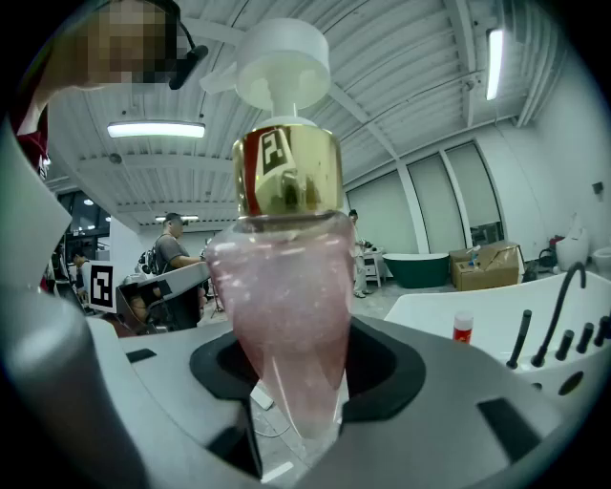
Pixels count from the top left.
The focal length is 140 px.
### The spot at pixel (389, 215) or the spot at pixel (279, 147): which one is nearer the camera?
spot at pixel (279, 147)

### What's the camera depth reading for the gold collar near (287, 173), in metres? Leave out the unit.
0.07

### please estimate depth for the spot at pixel (419, 239)
[metres] Leave out the unit.
2.75

### Estimate, in the real 3D scene, the distance from the spot at pixel (389, 215) to the spot at pixel (224, 144). [metres] Leave out the unit.
3.88

### What's the straight distance from the spot at pixel (419, 239) over to the gold collar near (287, 173), in metres? Leave out the unit.
3.69

### What depth would a depth sensor at the camera report for the spot at pixel (368, 199), in metres? Leave out the unit.
3.77

### So how far away from us is the spot at pixel (371, 272) in this picture, in metres? Leave out the unit.
3.19

### Let me know the depth of the spot at pixel (345, 152). [metres] Leave out the unit.
2.79

